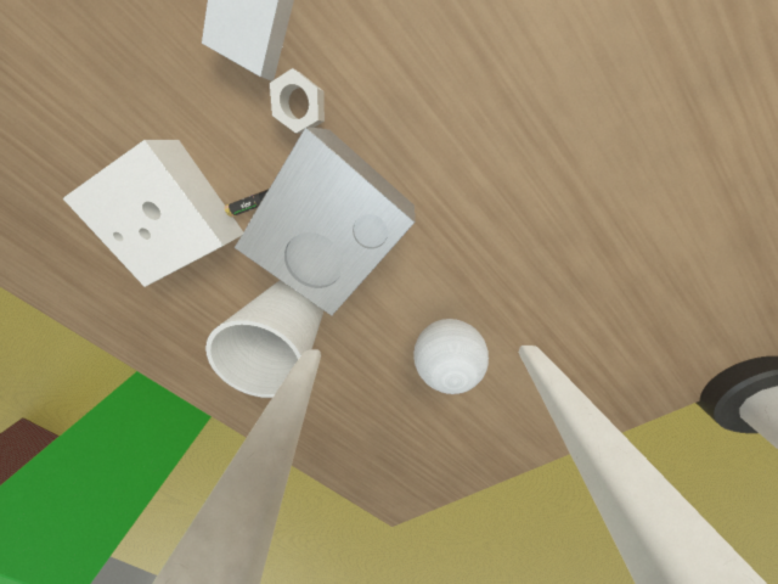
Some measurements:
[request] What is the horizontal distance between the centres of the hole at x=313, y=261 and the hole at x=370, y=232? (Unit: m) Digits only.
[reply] 0.047
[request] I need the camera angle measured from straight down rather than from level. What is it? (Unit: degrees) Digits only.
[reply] 28
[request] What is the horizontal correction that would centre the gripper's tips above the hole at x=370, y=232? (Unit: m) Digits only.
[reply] 0.040
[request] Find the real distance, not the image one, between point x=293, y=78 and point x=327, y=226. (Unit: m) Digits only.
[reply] 0.099
